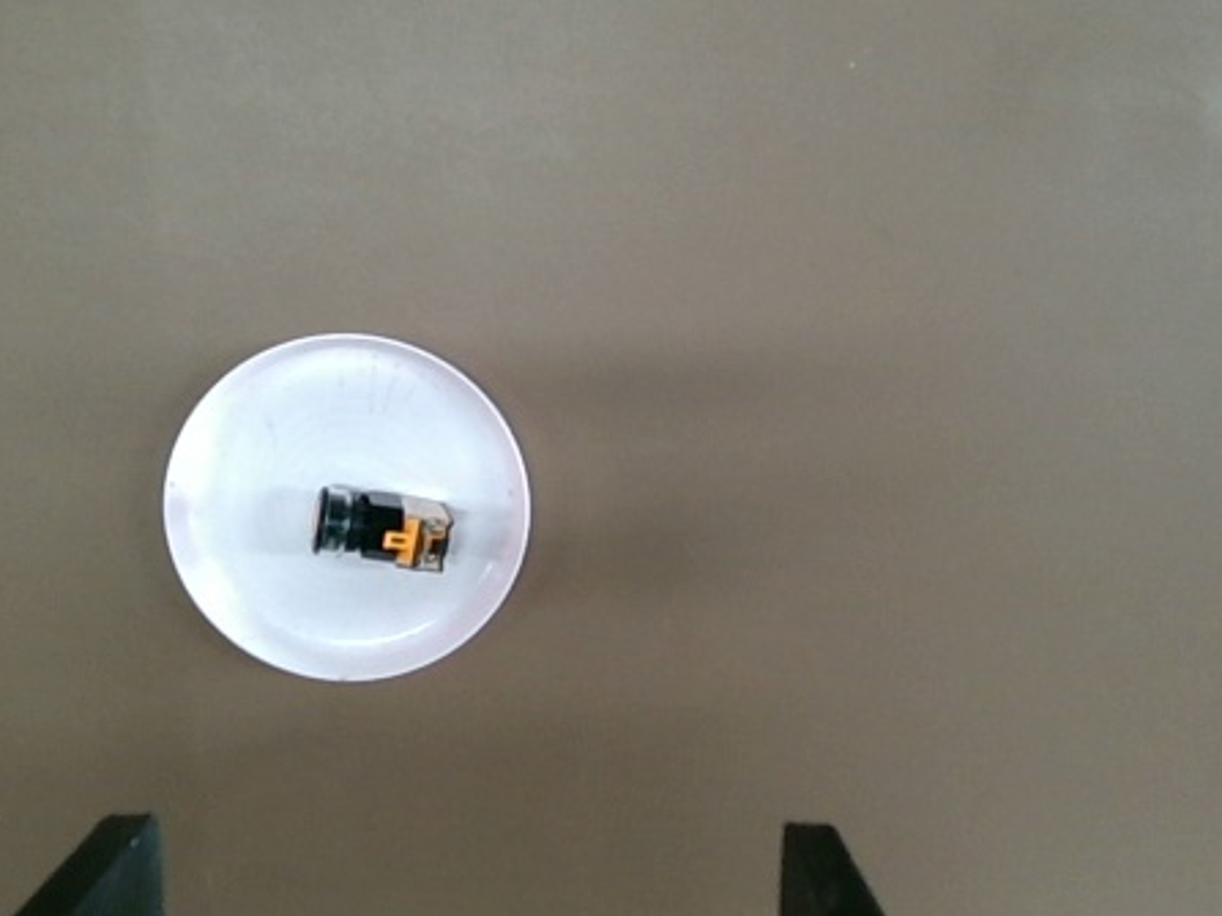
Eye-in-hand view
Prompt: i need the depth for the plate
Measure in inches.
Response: The depth is 22.2 in.

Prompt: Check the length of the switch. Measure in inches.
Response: It's about 2.5 in long.

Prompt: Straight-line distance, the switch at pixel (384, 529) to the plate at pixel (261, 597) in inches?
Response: I get 3.5 in.

